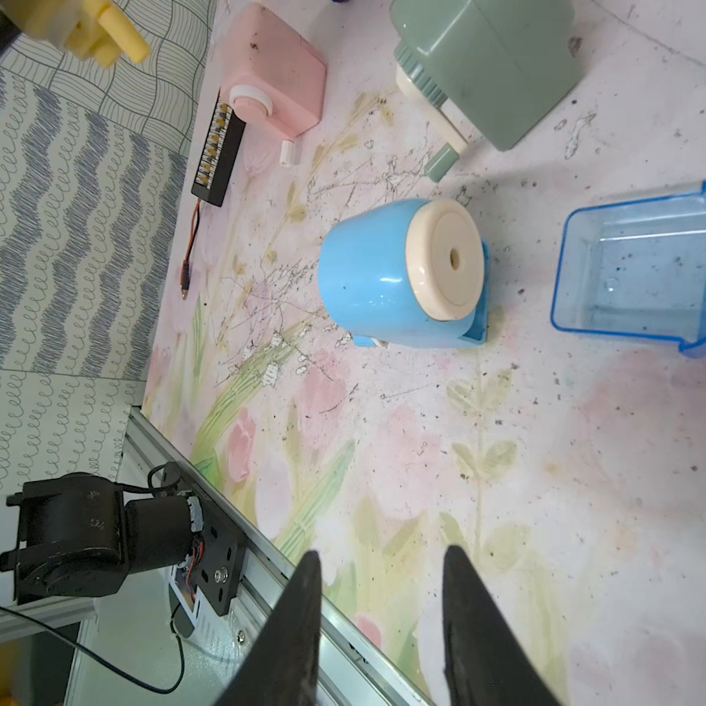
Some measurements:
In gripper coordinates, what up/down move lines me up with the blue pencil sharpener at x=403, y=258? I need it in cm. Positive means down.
-4.5
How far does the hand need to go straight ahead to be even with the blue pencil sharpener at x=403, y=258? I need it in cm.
9.7
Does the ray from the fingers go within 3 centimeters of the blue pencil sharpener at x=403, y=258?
no
